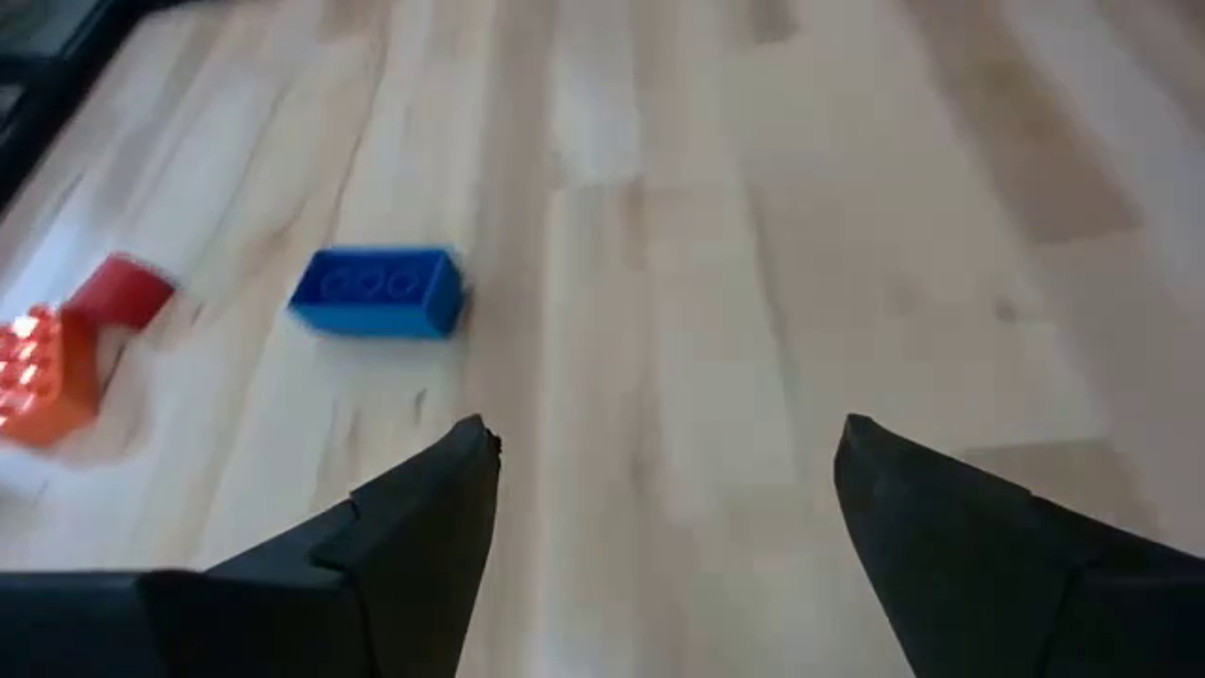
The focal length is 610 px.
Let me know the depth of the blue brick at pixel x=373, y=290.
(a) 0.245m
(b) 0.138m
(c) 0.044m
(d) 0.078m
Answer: a
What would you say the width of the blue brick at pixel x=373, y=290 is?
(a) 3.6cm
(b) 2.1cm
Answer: a
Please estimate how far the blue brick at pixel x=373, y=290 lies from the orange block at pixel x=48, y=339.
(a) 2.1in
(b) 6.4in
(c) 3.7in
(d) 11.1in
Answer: b
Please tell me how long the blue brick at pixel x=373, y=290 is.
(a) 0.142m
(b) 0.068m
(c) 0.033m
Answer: b
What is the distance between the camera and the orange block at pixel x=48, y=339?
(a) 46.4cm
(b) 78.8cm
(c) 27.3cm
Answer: c
